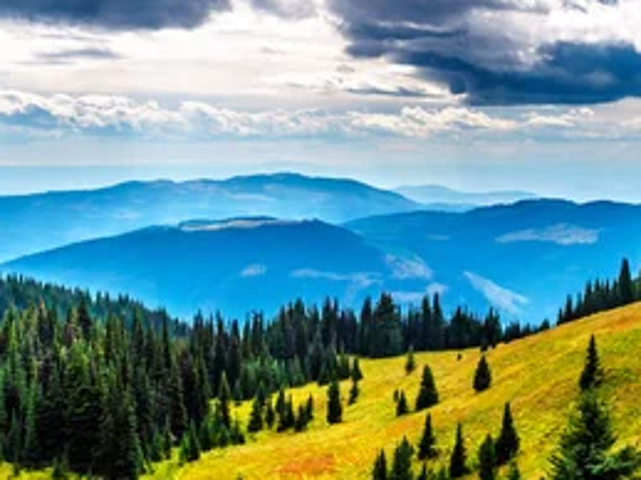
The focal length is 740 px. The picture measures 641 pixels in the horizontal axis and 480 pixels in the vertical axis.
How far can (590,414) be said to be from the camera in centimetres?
2648

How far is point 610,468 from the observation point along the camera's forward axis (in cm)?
2622

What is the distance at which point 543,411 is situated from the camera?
71.1 m

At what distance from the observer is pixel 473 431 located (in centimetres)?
7699

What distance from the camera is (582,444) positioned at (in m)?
26.6

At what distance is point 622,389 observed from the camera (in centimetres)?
6657

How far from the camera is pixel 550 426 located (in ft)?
213

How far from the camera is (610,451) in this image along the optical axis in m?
26.7
